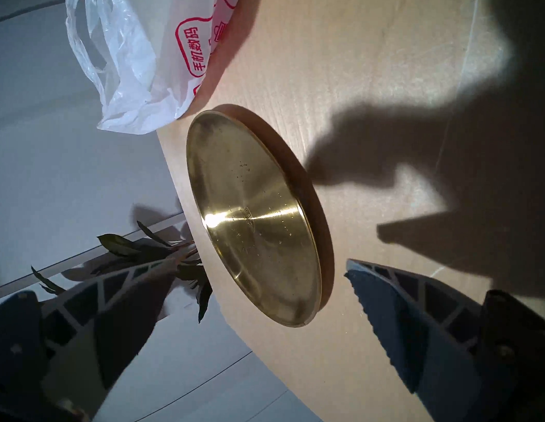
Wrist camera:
> Point column 480, row 58 is how far from the camera? Round it.
About 0.07 meters
> Please report the distance between the lens and point column 220, row 365. Round it.
About 1.87 meters
> Is point column 192, row 227 in front of point column 498, row 285, as seen from the camera? Yes or no?
No
